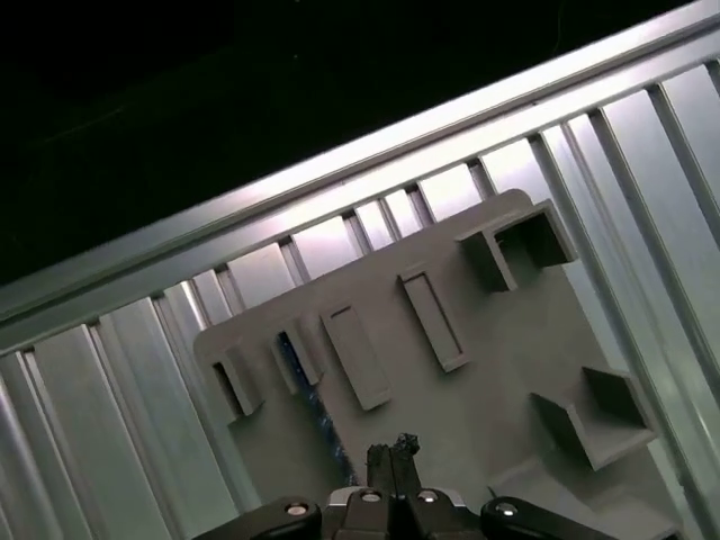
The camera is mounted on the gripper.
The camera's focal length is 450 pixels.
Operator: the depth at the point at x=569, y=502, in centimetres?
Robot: 20.2 centimetres
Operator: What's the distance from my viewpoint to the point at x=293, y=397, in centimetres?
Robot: 24.6 centimetres
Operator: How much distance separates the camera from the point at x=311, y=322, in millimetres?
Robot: 247 millimetres
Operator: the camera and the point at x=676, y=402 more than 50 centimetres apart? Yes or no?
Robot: no
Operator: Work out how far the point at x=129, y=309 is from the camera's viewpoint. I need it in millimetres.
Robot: 252 millimetres
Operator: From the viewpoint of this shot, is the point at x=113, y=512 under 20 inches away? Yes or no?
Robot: yes
